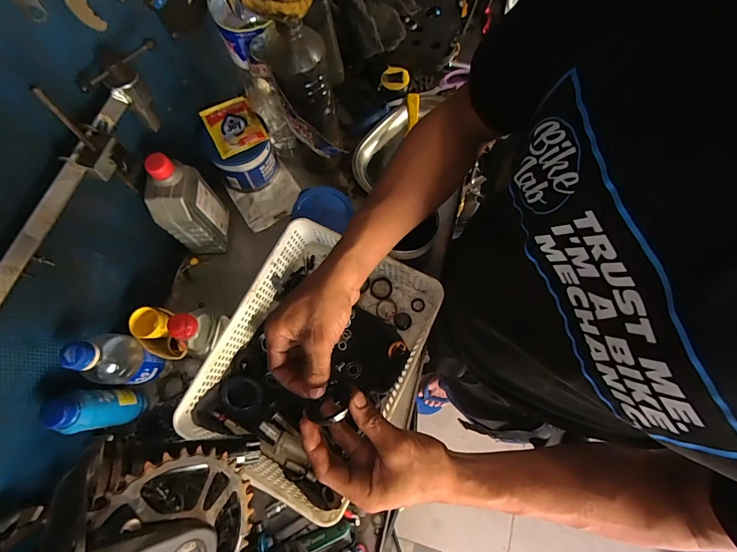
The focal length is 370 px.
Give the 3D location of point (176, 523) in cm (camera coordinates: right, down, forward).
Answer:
(-13.6, 17.6, 26.1)

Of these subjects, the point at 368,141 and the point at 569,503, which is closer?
the point at 569,503

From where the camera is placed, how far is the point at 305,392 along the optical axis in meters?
0.365

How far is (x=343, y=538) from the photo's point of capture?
0.470 meters

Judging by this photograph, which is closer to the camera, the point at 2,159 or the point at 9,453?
the point at 2,159

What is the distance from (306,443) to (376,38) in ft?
2.106

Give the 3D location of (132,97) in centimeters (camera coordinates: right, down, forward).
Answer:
(-26.8, -20.3, 41.7)

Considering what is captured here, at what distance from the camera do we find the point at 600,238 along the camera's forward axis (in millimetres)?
218

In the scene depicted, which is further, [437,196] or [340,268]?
[437,196]

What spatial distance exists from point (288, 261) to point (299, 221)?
7.1cm

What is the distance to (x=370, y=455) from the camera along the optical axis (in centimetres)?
36.3

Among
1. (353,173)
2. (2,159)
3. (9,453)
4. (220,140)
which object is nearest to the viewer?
(2,159)

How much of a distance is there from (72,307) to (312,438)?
342 millimetres

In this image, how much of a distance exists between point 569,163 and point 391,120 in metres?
0.489

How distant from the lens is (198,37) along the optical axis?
525 millimetres

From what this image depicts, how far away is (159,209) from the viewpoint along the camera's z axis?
48.3cm

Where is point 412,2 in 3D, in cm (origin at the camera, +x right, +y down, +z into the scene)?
(8.0, -50.4, 67.5)

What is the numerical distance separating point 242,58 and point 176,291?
363 mm

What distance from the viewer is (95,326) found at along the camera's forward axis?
481 mm

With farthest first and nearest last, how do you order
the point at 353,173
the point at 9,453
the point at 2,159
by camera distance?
the point at 353,173
the point at 9,453
the point at 2,159

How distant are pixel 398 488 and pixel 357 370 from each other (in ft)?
0.759

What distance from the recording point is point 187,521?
26.6cm

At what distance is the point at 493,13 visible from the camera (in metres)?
0.739
